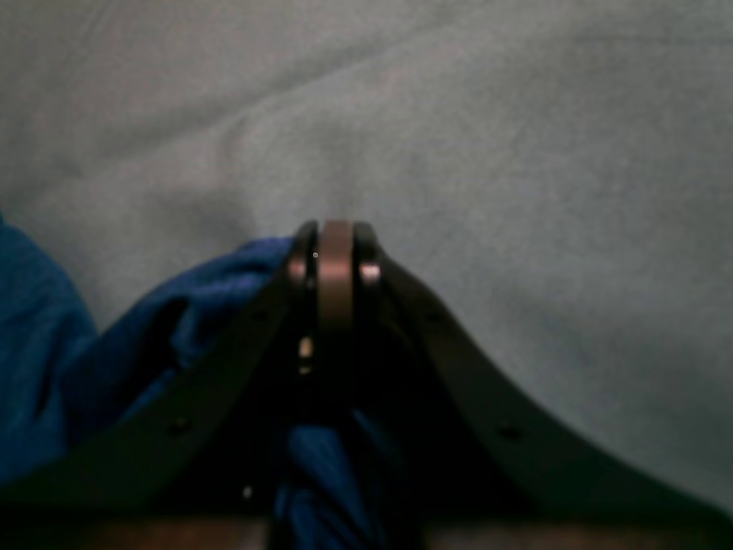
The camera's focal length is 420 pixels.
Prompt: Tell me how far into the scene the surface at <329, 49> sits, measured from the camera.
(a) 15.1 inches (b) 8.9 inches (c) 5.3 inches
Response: c

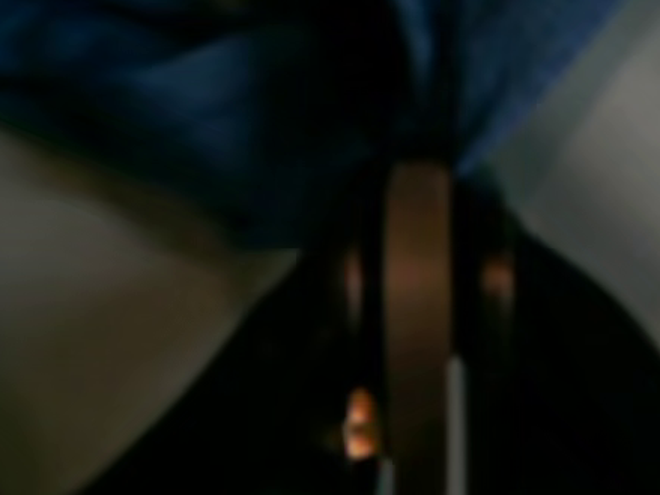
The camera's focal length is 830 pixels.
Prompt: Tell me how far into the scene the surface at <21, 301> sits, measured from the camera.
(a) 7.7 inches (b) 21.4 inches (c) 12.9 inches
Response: a

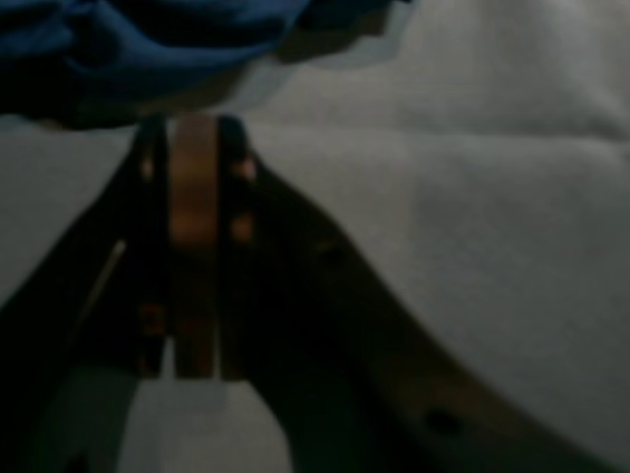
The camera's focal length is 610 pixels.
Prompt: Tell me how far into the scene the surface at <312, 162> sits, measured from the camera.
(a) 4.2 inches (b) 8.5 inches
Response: b

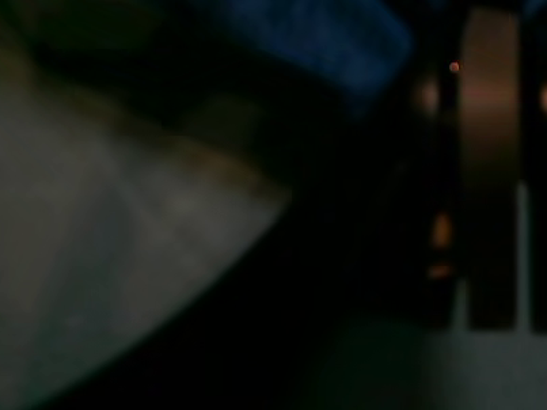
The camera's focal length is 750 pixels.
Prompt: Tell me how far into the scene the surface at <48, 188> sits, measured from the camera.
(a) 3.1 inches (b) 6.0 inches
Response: b

